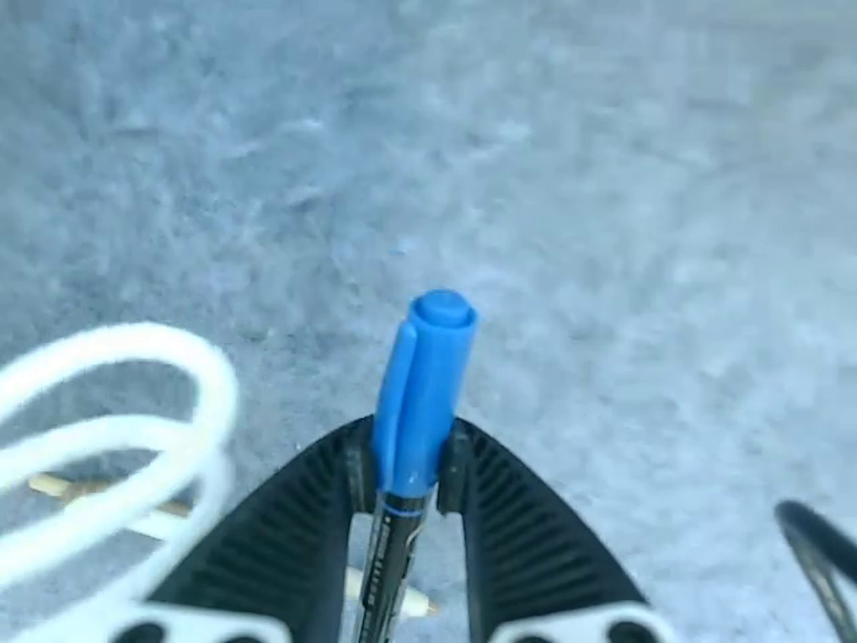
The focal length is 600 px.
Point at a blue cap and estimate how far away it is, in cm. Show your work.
Pixel: (415, 414)
Endpoints: (384, 383), (456, 401)
Size in pixels = sqrt((456 - 384)^2 + (401 - 383)^2) = 74 px
True size ≈ 1.5 cm
Distance = focal length * true size / size in pixels = 600 * 1.5 / 74 = 12.2 cm
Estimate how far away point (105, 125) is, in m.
0.153
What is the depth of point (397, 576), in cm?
13.5
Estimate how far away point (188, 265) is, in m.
0.170
